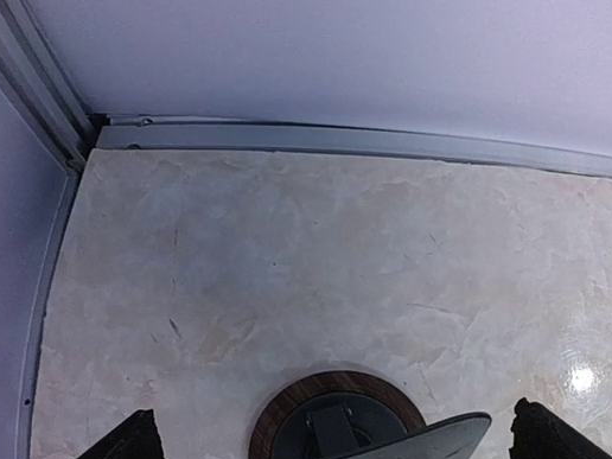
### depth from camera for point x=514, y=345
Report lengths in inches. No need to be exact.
8 in

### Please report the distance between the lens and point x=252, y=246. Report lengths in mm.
242 mm

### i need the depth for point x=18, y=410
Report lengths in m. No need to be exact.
0.23 m

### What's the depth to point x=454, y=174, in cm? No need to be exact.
26 cm

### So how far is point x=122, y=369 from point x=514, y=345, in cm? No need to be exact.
22 cm

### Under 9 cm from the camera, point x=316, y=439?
No

